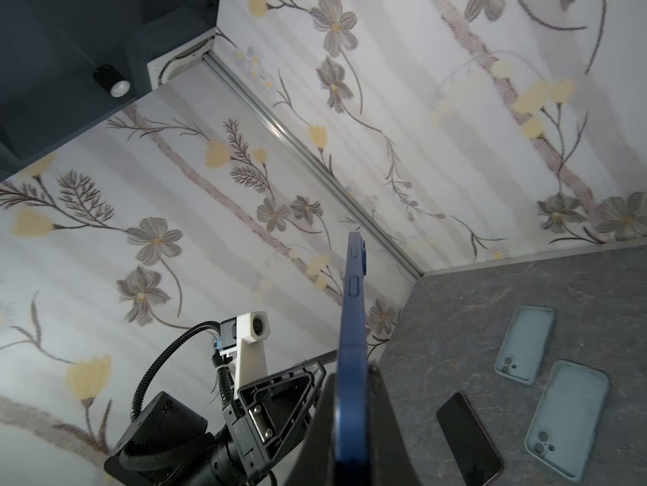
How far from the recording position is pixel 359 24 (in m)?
0.535

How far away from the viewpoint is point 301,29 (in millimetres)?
619

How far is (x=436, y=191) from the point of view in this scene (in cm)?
70.2

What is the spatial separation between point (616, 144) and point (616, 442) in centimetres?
42.4

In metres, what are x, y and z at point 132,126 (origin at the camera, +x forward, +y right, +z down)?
(0.725, -0.463, -0.270)

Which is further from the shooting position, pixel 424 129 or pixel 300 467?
pixel 424 129

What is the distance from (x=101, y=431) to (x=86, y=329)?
19.2cm

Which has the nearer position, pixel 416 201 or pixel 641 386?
pixel 641 386

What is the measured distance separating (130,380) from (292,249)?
1.498 feet

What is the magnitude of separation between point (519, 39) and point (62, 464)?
3.550 ft

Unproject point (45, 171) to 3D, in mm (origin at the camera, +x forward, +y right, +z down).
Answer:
(651, -585, -145)

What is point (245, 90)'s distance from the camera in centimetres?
85.0

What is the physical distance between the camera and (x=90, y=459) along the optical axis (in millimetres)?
611

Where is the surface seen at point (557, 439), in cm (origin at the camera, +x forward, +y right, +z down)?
(38.0, 34.8, 27.4)

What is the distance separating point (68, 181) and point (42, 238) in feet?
0.401

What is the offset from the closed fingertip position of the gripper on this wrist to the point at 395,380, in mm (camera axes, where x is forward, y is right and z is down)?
(640, 190, 298)

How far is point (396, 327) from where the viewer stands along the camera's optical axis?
881 millimetres

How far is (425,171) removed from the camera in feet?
2.234

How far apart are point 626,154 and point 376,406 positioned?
0.624 meters

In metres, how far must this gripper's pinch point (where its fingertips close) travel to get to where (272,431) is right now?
0.201

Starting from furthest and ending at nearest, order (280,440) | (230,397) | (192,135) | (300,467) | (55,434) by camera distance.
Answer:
(192,135) → (55,434) → (230,397) → (280,440) → (300,467)

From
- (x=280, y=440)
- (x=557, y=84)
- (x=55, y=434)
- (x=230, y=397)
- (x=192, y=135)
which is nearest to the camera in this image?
(x=280, y=440)

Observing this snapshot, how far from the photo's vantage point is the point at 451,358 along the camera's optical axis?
627mm

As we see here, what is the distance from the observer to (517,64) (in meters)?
0.421

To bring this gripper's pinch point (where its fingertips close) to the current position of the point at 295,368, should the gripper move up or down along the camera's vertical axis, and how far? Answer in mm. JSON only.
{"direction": "down", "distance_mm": 61}

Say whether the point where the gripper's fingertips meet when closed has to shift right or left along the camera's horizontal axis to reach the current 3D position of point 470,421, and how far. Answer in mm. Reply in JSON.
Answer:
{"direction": "right", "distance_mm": 267}

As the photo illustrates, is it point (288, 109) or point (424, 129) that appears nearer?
point (424, 129)
